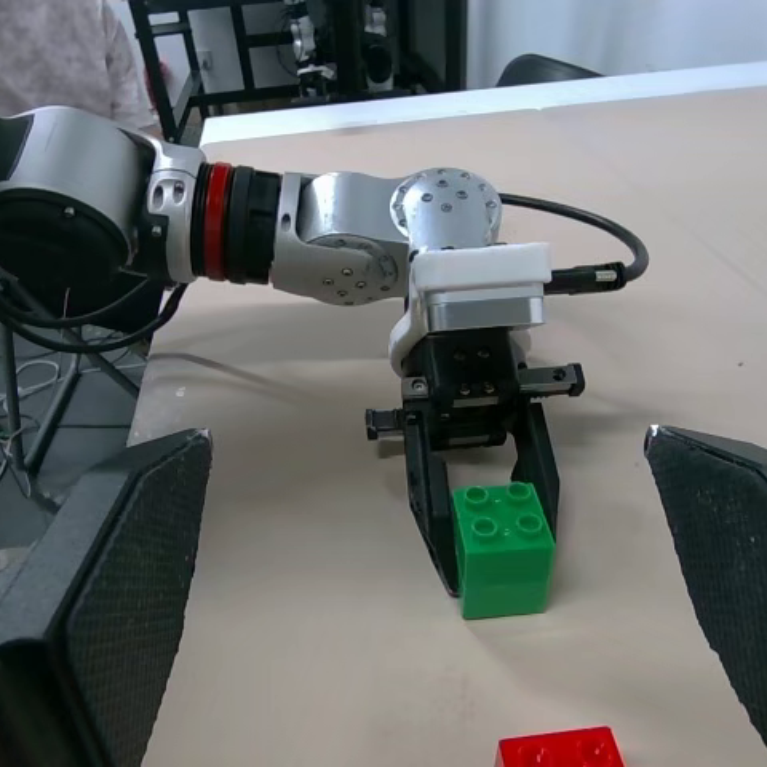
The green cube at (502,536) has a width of 3.1 centimeters.
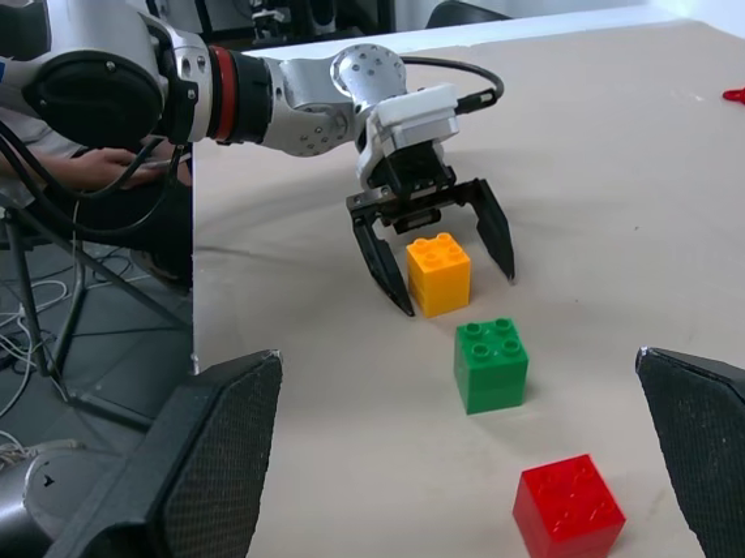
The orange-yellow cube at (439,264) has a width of 3.8 centimeters.
